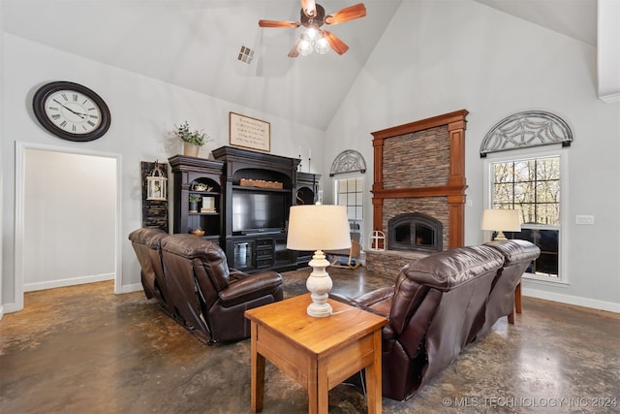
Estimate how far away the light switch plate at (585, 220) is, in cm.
356.8
